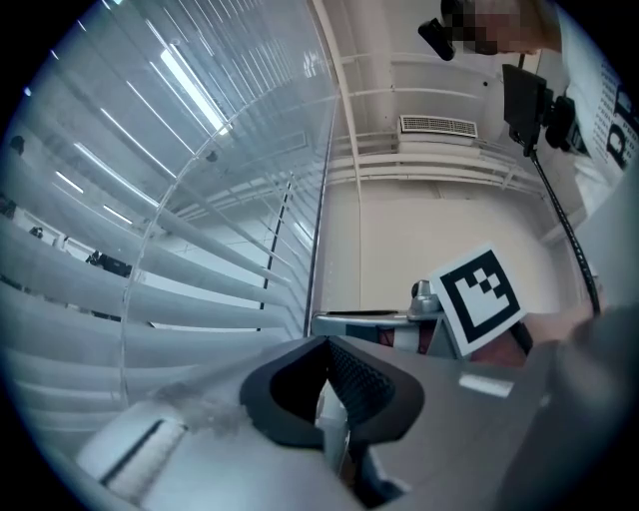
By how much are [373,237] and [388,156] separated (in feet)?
2.779

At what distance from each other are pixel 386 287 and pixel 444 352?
1.297 m

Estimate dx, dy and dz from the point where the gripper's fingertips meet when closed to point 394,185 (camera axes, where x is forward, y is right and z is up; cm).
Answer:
(155.6, 90.8, 95.2)

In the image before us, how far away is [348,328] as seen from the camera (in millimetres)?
124

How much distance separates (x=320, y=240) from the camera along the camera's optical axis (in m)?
0.213

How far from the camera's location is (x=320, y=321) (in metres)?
0.145

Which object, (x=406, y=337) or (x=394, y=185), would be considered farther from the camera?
(x=394, y=185)

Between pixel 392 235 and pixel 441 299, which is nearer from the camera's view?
pixel 441 299

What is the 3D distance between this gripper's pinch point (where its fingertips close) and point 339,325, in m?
0.024

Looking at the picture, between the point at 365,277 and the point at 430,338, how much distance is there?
1.281 m

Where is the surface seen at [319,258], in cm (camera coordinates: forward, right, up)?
(20.4, -0.2, -0.3)

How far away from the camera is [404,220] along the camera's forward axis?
1.461 metres

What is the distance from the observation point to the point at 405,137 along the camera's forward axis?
1.161 metres

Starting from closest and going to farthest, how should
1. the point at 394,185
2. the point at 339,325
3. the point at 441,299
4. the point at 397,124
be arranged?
the point at 441,299
the point at 339,325
the point at 397,124
the point at 394,185

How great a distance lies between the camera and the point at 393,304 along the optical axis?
119.4 centimetres

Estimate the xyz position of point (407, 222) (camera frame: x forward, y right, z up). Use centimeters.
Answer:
(144.6, 91.4, 37.1)

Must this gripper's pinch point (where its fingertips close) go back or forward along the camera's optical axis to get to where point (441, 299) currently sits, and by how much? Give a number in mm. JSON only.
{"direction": "back", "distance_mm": 27}

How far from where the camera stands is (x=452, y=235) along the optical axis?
128.2 cm

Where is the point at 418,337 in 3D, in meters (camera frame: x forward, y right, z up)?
(0.093, 0.072, -0.060)

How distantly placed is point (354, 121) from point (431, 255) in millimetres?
1737

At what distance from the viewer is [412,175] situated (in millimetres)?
1367

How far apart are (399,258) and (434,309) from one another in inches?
54.55

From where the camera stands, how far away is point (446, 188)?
149.9 cm

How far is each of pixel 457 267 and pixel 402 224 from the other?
1603mm

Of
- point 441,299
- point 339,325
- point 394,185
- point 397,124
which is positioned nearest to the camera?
point 441,299
